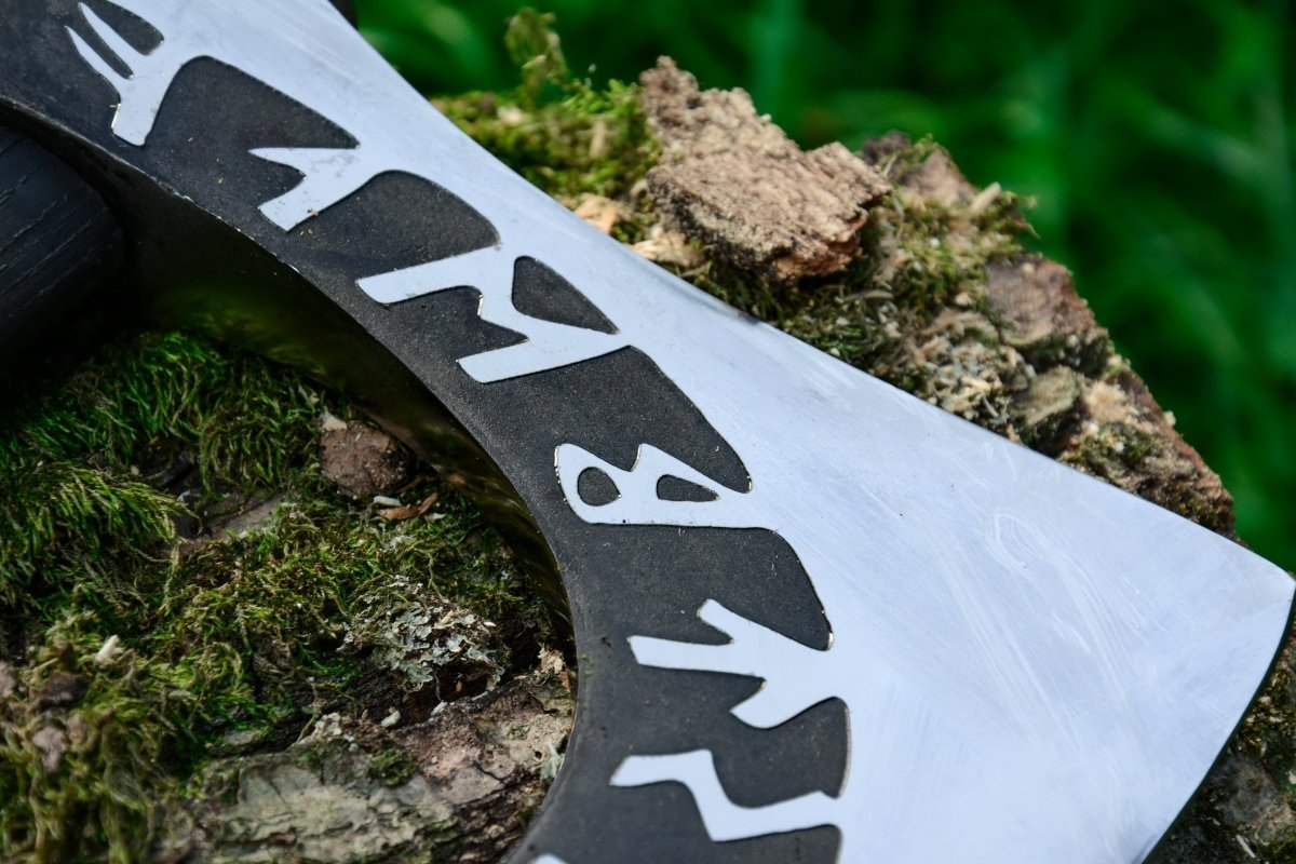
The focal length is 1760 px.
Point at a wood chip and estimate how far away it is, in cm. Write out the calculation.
Location: (754, 180)
Edges: (643, 105), (855, 251)
Size in pixels = √((855 - 643)² + (251 - 105)²) = 257 px
Actual size ≈ 3.4 cm
Distance = focal length × actual size / size in pixels = 1760 × 3.4 / 257 = 23.3 cm
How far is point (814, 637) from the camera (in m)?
0.20
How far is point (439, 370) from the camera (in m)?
0.21
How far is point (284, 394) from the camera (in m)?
0.23
